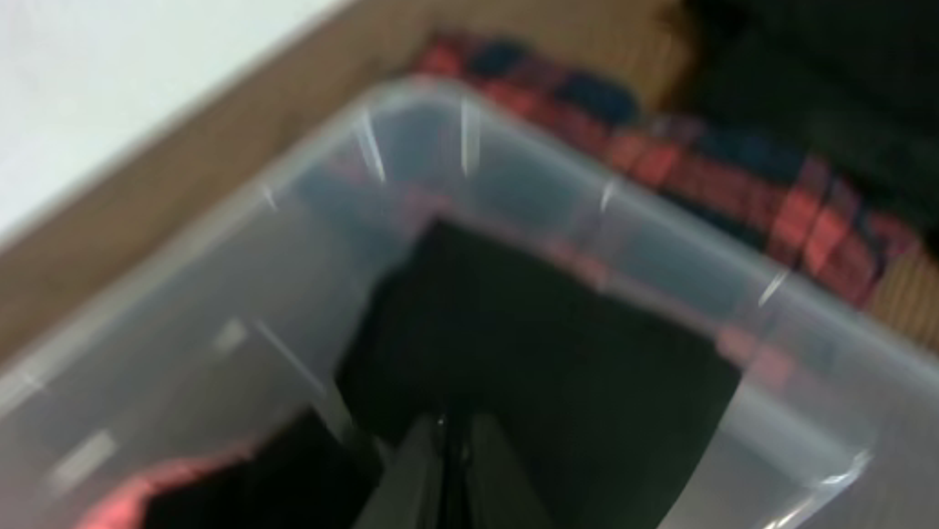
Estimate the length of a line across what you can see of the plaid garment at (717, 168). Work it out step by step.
True size ≈ 24.5 cm
Edge pixels: (462, 33), (890, 260)
Size in the image = √((890 − 462)² + (260 − 33)²) = 484 px
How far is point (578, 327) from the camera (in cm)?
17.1
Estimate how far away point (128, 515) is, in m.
0.18
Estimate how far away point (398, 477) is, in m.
0.07
